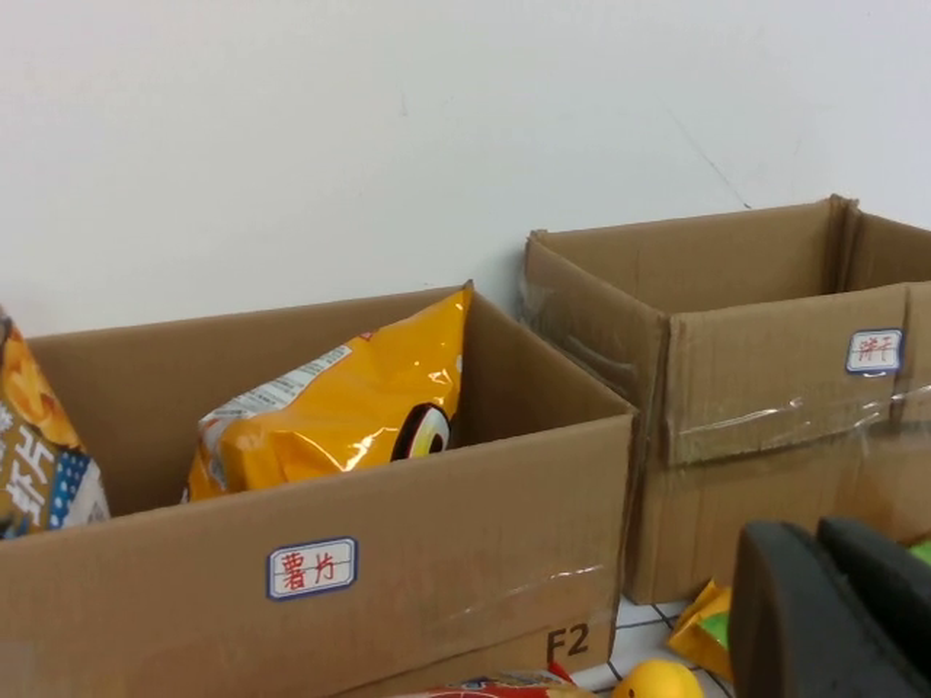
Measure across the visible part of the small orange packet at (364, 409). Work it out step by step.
Real size: about 17.2 cm
Edges: (186, 493), (461, 364)
Size in the image = sqrt((461 - 186)^2 + (493 - 364)^2) = 304 px
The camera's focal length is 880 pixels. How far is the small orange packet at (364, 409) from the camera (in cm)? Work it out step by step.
Depth = focal length * real size / size in the image = 880 * 17.2 / 304 = 49.8 cm
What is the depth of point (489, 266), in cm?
61.1
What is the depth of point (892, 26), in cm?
66.0
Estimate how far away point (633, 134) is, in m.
0.613
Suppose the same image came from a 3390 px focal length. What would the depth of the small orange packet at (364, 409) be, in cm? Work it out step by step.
Depth = focal length * real size / size in the image = 3390 * 17.2 / 304 = 191.8 cm
